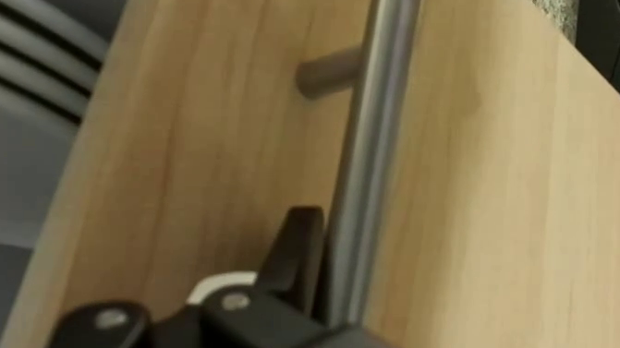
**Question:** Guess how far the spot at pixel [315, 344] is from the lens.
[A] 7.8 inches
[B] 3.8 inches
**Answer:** [B] 3.8 inches

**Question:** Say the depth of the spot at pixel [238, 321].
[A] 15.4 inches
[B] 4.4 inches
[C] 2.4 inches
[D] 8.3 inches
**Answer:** [B] 4.4 inches

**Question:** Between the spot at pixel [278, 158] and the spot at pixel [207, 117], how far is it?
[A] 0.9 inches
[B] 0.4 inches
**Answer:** [A] 0.9 inches

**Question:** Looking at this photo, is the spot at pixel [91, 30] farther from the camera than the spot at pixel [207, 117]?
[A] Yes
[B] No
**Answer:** [A] Yes

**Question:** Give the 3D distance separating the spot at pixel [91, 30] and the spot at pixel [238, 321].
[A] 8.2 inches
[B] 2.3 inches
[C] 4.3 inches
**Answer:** [C] 4.3 inches

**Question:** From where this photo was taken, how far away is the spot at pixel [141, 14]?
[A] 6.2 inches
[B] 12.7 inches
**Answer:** [A] 6.2 inches

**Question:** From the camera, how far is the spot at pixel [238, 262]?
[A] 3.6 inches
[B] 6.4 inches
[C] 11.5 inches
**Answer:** [B] 6.4 inches

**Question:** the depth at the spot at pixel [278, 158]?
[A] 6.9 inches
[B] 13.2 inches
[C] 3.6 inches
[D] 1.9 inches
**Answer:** [A] 6.9 inches

